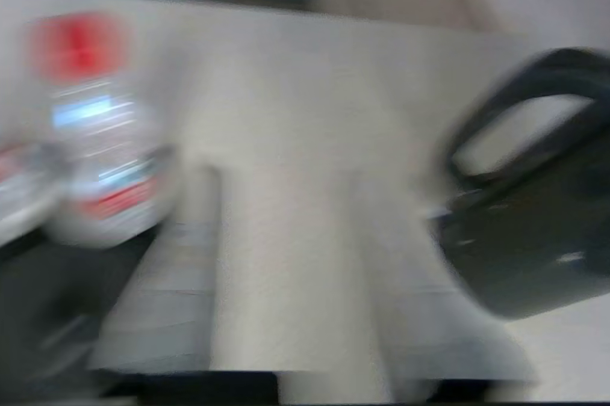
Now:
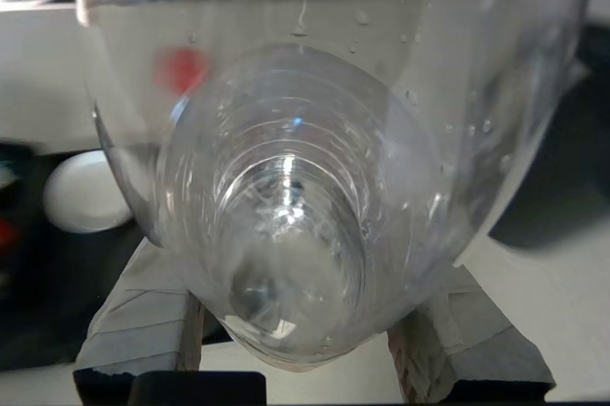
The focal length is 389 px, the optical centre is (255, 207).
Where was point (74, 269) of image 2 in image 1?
out of view
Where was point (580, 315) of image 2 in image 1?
[558, 391]
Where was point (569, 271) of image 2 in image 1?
[548, 337]
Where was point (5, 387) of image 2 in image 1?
out of view
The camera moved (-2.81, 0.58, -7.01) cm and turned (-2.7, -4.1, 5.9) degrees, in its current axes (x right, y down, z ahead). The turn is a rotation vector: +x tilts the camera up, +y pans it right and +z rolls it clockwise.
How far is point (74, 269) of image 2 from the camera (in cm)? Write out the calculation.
Same point in image 1: out of view, so can't triangulate
Depth ~ 38.9 cm
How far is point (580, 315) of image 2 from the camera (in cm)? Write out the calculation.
Same point in image 1: (558, 391)
Lens distortion: small
Corrected for the turn = (558, 391) rotated by (2.7, 4.1, -5.9) degrees = (616, 345)
Parallax in x = 616 - 580 = 36 px
Pixels from centre = 616 - 255 = 361 px
Depth = (focal length * move right - pixels from centre * move ahead) / parallax = (389 * (-2.81) - 361 * (-7.01)) / 36 = (-1093.09 - (-2530.61)) / 36 = 1437.52 / 36 = 39.9 cm
